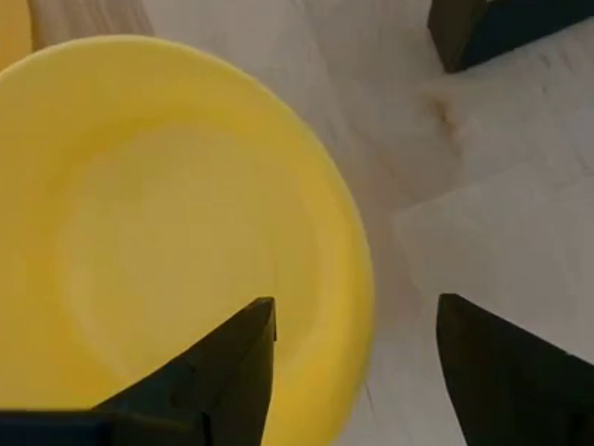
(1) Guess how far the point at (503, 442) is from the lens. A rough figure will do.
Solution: 7 centimeters.
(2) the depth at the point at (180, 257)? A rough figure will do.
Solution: 14 centimeters.
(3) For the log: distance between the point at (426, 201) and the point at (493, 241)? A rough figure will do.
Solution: 2 centimeters.
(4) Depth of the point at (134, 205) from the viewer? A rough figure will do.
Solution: 14 centimeters.
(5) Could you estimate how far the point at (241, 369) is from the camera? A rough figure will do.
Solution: 7 centimeters.
